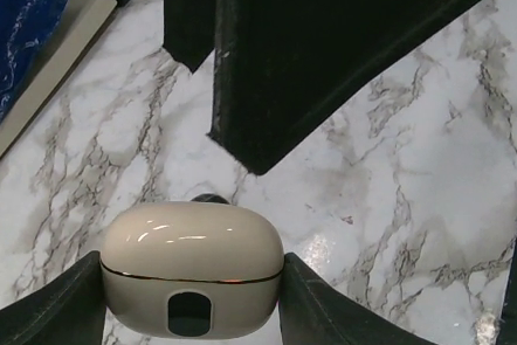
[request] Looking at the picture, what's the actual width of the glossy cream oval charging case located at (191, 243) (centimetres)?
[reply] 5.1
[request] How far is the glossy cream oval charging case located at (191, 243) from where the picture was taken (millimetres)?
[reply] 123
